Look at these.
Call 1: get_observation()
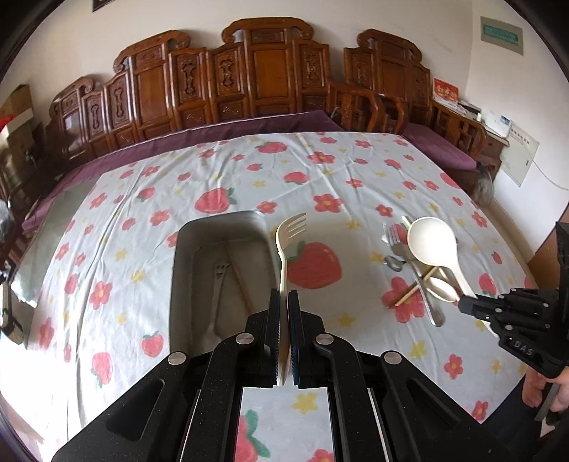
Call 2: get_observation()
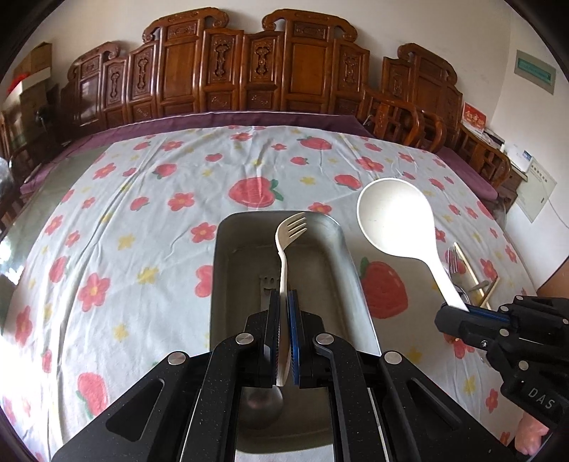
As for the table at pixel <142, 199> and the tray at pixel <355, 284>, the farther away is the table.
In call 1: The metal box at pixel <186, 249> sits 28 centimetres from the camera.
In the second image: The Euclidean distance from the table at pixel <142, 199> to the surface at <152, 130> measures 78 centimetres.
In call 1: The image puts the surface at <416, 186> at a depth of 43 centimetres.
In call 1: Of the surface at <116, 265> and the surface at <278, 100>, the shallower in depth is the surface at <116, 265>.
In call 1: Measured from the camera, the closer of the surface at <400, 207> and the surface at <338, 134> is the surface at <400, 207>.
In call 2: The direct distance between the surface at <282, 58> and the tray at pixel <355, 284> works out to 121 centimetres.
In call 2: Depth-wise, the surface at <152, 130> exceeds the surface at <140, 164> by 42 centimetres.
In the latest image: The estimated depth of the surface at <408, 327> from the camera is 20 centimetres.
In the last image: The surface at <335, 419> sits 5 centimetres from the camera.
